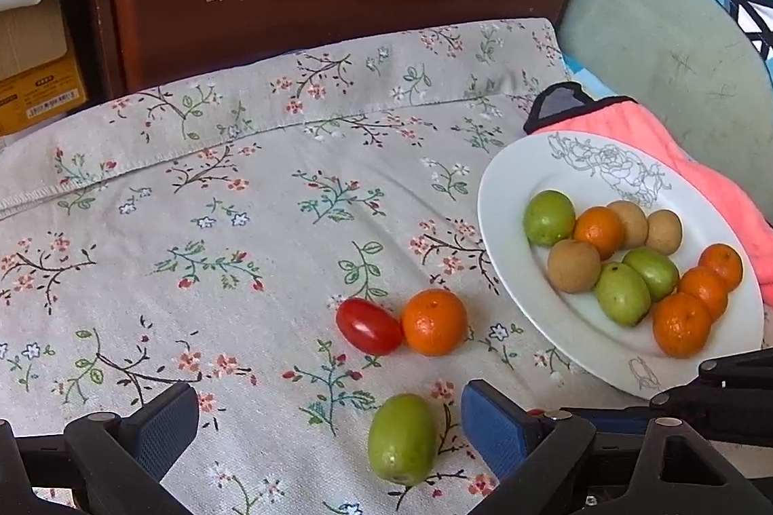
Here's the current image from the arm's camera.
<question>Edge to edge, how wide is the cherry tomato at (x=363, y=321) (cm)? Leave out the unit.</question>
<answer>2.0</answer>
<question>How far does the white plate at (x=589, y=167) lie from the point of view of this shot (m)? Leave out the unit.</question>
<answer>0.307</answer>
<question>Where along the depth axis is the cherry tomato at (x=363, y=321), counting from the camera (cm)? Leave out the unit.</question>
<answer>21.2</answer>
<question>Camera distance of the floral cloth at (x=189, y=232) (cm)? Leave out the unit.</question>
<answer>25.7</answer>
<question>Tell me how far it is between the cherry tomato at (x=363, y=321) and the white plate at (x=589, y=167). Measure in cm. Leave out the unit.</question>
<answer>20.7</answer>
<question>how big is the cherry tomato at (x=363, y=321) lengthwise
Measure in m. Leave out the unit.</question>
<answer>0.029</answer>
